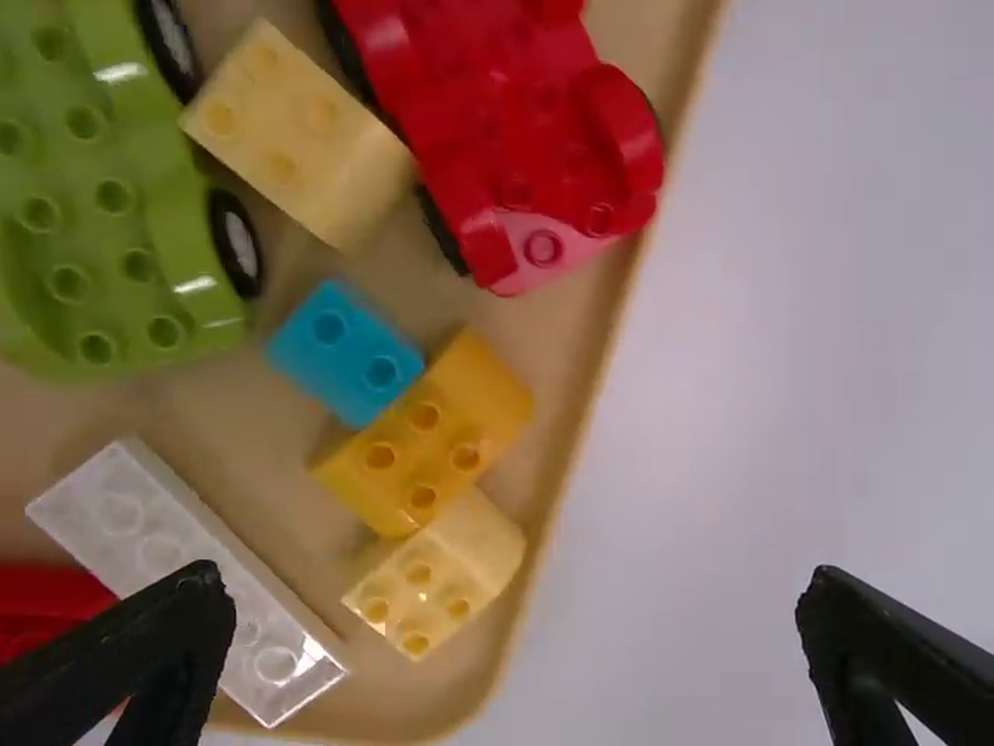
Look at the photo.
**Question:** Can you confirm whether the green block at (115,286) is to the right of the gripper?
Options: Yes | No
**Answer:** No

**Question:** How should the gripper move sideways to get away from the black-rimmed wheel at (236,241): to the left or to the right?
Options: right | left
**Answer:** right

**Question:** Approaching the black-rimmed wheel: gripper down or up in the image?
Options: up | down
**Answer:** up

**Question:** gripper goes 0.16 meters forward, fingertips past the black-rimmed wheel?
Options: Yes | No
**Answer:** Yes

